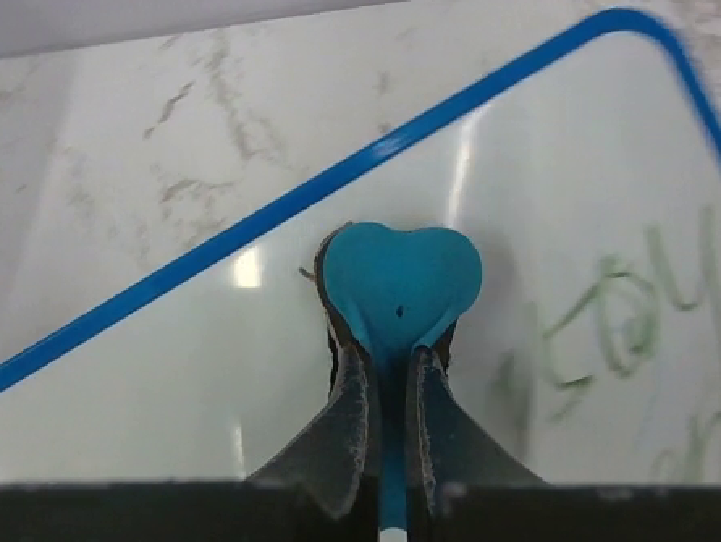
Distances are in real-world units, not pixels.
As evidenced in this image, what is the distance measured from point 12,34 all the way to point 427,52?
0.267 meters

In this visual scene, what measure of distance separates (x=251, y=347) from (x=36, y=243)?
0.494 ft

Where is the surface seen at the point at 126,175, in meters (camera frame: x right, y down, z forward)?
(-0.132, -0.054, 0.370)

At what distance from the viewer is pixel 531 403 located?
0.264 m

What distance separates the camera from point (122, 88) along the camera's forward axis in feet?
1.308

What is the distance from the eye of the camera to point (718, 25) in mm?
318

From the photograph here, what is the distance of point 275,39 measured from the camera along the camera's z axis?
1.263ft

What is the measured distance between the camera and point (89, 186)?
14.69 inches

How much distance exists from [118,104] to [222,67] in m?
0.067

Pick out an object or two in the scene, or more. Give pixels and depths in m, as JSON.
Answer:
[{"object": "blue heart-shaped eraser", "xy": [400, 282], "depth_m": 0.142}, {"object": "whiteboard", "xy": [185, 372], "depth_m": 0.310}, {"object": "green handwriting", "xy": [621, 326], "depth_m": 0.267}]

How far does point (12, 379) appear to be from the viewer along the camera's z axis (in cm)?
32.9

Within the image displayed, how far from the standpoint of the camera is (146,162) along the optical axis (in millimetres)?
370

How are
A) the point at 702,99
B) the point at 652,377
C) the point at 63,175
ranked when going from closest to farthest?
the point at 652,377
the point at 702,99
the point at 63,175

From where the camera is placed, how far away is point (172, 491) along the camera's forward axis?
0.036 metres

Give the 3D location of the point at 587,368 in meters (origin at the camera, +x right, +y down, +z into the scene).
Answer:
(0.098, 0.042, 0.264)

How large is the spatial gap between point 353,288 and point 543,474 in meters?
0.153

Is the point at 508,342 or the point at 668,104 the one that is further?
the point at 668,104

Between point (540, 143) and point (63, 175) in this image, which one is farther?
point (63, 175)
